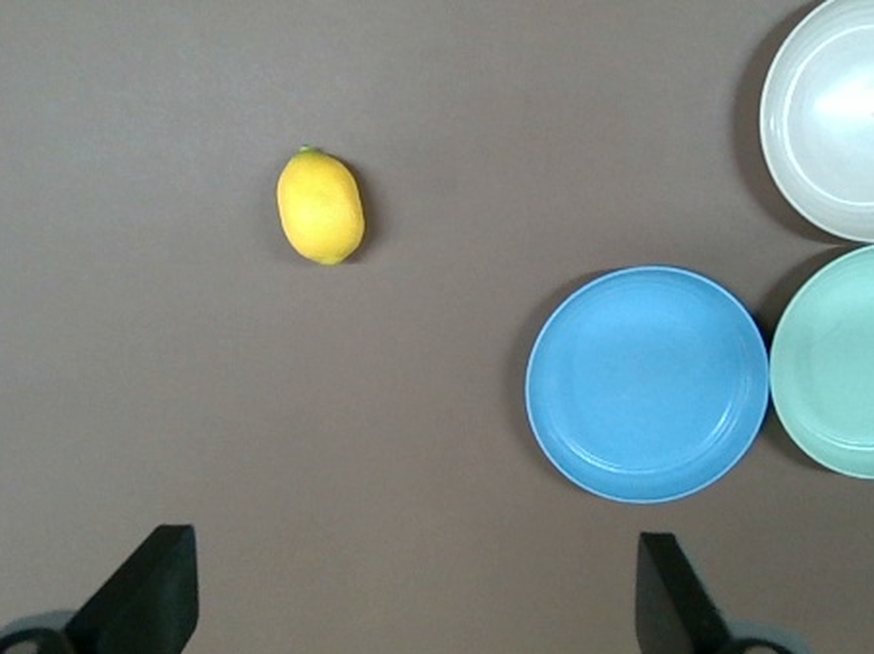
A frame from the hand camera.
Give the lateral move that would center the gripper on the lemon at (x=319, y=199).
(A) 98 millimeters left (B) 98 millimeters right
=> (A) 98 millimeters left
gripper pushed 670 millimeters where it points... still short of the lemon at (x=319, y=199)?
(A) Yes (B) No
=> (B) No
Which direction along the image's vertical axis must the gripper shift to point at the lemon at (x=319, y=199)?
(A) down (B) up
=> (B) up
